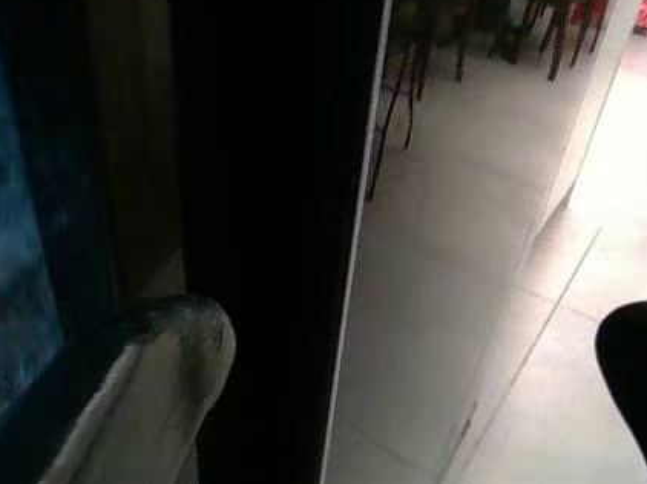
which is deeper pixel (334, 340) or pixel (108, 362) pixel (334, 340)
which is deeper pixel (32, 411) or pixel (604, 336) pixel (604, 336)
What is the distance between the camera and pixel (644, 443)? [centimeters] 8.9
